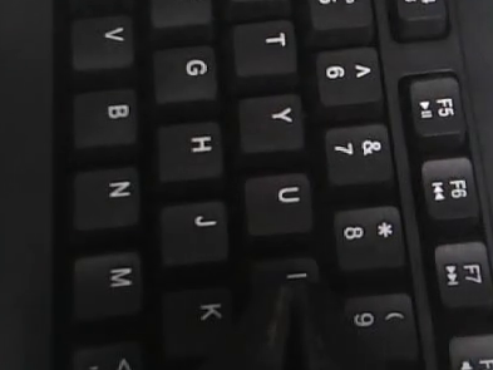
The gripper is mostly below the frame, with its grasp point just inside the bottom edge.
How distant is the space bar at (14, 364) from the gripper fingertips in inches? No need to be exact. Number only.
2

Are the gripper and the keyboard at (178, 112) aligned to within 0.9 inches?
nope

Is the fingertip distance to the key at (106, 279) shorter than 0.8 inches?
nope

